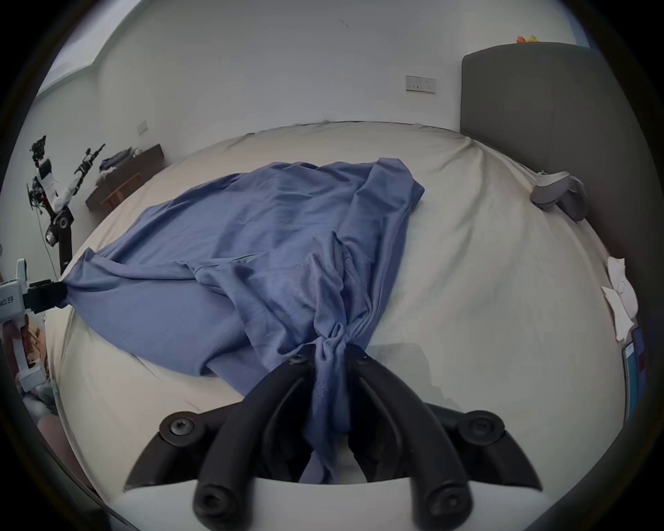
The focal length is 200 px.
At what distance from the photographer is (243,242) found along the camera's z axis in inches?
7.49

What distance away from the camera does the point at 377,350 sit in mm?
115

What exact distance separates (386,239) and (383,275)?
1.56 inches

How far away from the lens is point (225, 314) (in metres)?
0.137

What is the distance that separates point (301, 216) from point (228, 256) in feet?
0.289

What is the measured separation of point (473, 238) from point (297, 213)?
0.194 metres

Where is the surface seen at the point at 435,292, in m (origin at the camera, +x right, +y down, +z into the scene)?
(0.079, 0.021, 0.137)

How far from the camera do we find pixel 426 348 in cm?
11.0

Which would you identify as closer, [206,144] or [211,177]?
[211,177]

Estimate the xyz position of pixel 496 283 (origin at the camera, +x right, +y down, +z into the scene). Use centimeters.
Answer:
(14.4, 1.6, 13.2)

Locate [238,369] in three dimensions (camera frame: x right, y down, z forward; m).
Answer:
(-0.062, 0.069, 0.108)

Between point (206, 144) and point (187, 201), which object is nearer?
point (187, 201)

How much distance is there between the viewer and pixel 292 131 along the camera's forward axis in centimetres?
78.8

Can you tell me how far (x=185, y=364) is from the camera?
0.110 m

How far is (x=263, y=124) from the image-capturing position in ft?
3.205

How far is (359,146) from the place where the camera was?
45.0cm

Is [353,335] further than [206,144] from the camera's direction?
No

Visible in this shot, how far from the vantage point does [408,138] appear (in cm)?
52.0

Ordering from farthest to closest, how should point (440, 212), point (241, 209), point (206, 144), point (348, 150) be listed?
point (206, 144)
point (348, 150)
point (241, 209)
point (440, 212)

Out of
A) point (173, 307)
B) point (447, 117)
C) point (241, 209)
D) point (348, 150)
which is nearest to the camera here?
point (173, 307)

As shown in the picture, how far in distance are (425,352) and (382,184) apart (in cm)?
17.9

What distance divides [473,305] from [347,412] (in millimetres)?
118

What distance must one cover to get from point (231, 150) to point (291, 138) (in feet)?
0.957
